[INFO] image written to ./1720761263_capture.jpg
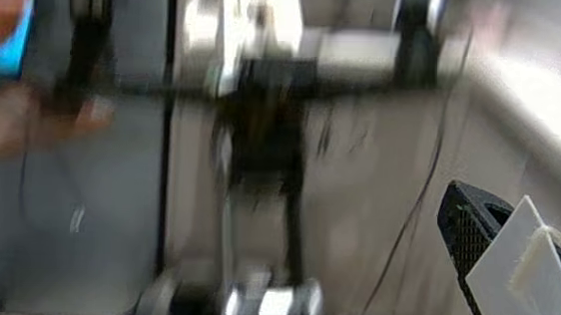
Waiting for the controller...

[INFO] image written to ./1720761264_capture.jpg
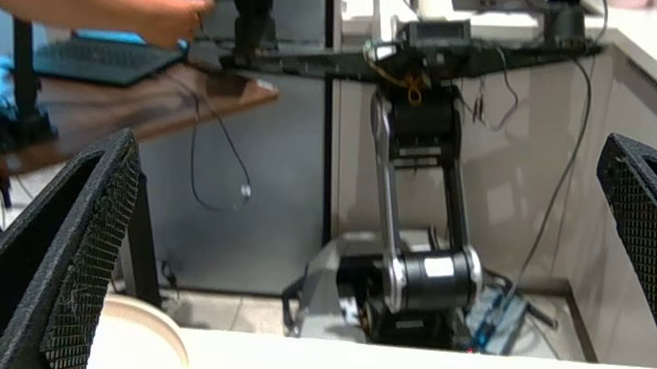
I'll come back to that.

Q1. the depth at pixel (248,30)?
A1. Pixel (248,30) is at a depth of 1.23 meters.

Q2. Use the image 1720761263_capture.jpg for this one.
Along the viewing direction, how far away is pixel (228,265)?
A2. As far as I can tell, pixel (228,265) is 1.28 meters from the camera.

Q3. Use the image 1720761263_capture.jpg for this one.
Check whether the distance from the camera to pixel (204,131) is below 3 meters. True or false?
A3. True

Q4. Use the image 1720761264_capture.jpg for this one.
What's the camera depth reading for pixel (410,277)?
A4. The distance from the camera to pixel (410,277) comes out to 1.21 meters.

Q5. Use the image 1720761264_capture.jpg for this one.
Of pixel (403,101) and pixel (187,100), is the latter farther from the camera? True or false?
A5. False

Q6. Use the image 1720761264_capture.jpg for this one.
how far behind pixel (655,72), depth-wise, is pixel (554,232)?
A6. The difference in camera distance, pixel (554,232) minus pixel (655,72), is 0.56 meters.

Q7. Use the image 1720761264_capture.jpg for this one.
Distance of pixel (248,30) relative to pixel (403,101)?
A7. From pixel (403,101) to pixel (248,30) it is 0.35 meters.

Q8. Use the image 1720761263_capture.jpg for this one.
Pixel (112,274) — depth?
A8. The z-distance from the camera to pixel (112,274) is 1.79 meters.

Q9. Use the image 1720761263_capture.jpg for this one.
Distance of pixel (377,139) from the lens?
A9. Measured from the camera, pixel (377,139) is 1.70 meters away.

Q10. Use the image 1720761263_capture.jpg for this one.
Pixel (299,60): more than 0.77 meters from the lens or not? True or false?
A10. True

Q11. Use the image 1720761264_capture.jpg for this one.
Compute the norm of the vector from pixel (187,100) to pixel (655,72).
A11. Taking depth into account, pixel (187,100) and pixel (655,72) are 0.91 meters apart.

